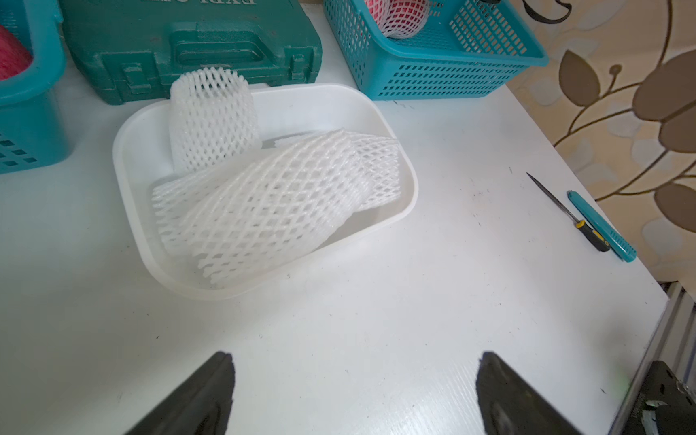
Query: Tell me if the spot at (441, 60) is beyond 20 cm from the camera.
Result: yes
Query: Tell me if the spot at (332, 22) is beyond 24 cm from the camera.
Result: yes
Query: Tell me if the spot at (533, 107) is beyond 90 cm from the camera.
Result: no
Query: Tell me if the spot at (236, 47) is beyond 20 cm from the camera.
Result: yes
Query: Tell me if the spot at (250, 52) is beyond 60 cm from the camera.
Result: no
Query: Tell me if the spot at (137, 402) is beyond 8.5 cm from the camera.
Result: yes
